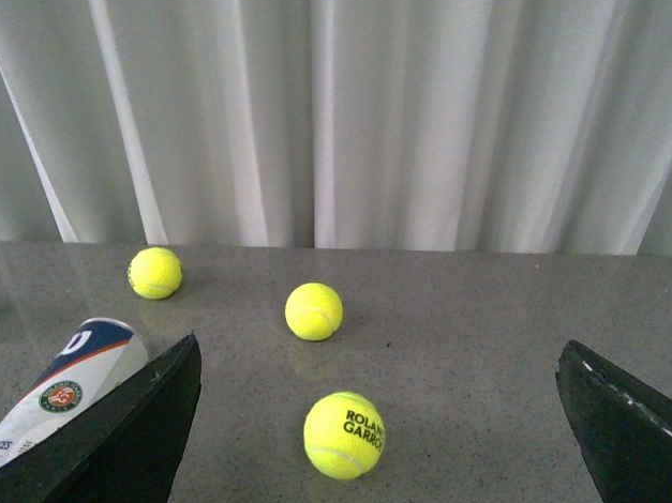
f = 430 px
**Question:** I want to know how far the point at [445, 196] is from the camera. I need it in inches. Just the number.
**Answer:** 25.9

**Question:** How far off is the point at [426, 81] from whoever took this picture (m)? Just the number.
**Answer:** 0.589

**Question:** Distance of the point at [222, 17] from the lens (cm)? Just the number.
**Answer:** 54.2

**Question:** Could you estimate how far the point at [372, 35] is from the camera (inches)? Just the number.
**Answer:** 21.9

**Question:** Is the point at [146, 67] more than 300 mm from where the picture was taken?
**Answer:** yes

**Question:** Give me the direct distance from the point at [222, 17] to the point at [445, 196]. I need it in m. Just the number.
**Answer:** 0.396

